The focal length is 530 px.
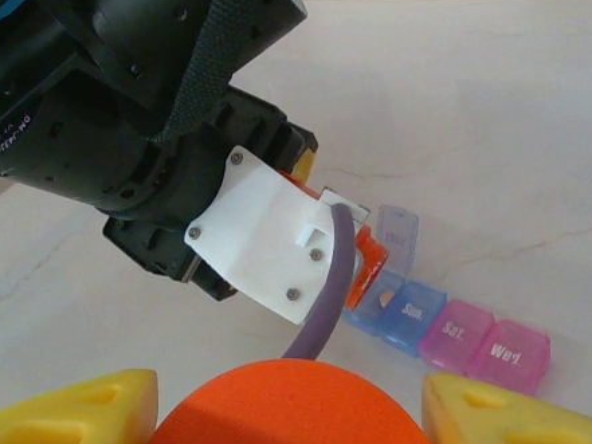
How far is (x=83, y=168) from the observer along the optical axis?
0.613ft

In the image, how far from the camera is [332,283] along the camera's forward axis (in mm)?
150

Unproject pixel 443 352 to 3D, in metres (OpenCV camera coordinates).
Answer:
(0.077, 0.068, 0.278)

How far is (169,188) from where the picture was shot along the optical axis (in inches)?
8.53

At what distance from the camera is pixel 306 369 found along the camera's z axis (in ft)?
0.28

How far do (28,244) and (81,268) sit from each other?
0.10 m

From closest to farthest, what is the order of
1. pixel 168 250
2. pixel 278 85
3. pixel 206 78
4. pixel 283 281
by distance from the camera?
pixel 206 78
pixel 283 281
pixel 168 250
pixel 278 85

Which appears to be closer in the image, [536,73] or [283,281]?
[283,281]

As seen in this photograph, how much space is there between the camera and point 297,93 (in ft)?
1.86

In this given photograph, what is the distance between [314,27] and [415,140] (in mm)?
302

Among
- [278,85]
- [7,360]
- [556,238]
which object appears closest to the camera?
[556,238]

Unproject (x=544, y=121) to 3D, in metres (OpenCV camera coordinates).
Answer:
(0.191, -0.078, 0.406)

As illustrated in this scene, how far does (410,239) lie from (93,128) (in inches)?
9.61

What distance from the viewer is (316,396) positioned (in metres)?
0.08

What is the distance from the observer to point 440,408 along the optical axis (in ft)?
0.27

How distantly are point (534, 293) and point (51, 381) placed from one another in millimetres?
341

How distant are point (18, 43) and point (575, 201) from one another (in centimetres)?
32.8

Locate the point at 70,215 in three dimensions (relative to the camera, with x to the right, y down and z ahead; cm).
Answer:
(-23.9, -0.7, 55.3)

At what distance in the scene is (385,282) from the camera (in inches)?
12.71

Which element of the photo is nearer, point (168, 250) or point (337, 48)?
point (168, 250)

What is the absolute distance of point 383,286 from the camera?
0.32 metres

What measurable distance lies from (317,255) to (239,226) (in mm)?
37

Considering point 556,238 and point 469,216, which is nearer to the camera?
point 556,238
